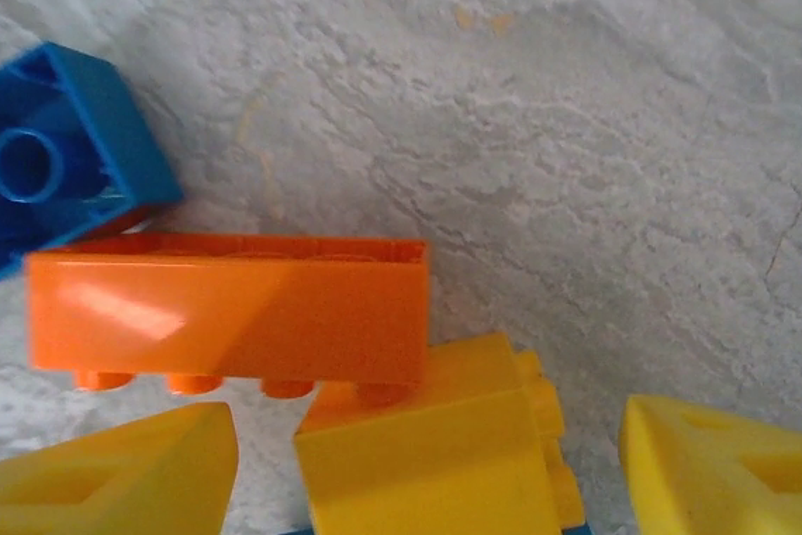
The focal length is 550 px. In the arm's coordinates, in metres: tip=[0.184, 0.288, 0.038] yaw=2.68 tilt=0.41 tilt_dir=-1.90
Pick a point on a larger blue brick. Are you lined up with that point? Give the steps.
Larger blue brick: at (69, 164)
Going straight down, the gripper lands at: (428, 425)
Offset right in the image ≈ -0.063 m
Offset up in the image ≈ 0.046 m
Image right, in the arm's axes = (cos(yaw), sin(yaw)) = (cos(2.68), sin(2.68)) = (-0.895, 0.445)
Image up, in the arm's axes = (-sin(yaw), cos(yaw)) = (-0.445, -0.895)
Move = offset right × image right + offset up × image up = -0.063 × (-0.895, 0.445) + 0.046 × (-0.445, -0.895) = (0.036, -0.069) m
Goal = tip + move = (0.184, 0.288) + (0.036, -0.069) = (0.220, 0.219) m
Length of the move = √(0.036² + (-0.069)²) = 0.078 m
Lined up (within 0.02 m)? 0.078 ≥ 0.02, so no
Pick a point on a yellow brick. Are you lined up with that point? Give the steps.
Yellow brick: at (453, 469)
Going straight down, the gripper lands at: (428, 425)
Offset right in the image ≈ 0.004 m
Offset up in the image ≈ -0.004 m
Image right, in the arm's axes = (cos(yaw), sin(yaw)) = (cos(2.68), sin(2.68)) = (-0.895, 0.445)
Image up, in the arm's axes = (-sin(yaw), cos(yaw)) = (-0.445, -0.895)
Move = offset right × image right + offset up × image up = 0.004 × (-0.895, 0.445) + (-0.004) × (-0.445, -0.895) = (-0.002, 0.005) m
Goal = tip + move = (0.184, 0.288) + (-0.002, 0.005) = (0.182, 0.293) m
Length of the move = √((-0.002)² + 0.005²) = 0.005 m
Lined up (within 0.02 m)? 0.005 < 0.02, so yes
